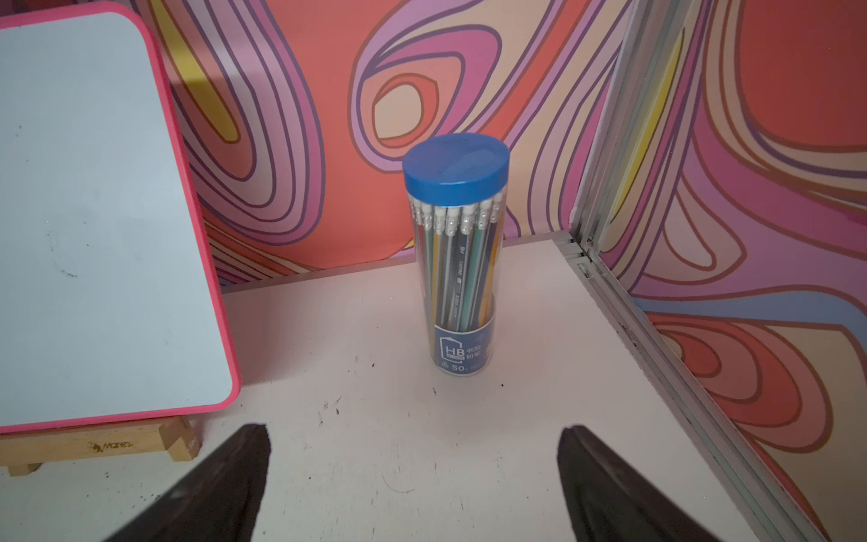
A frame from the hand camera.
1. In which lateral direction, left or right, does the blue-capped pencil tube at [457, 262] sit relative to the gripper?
right
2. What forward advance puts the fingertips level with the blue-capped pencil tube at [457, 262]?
about 13.7 cm
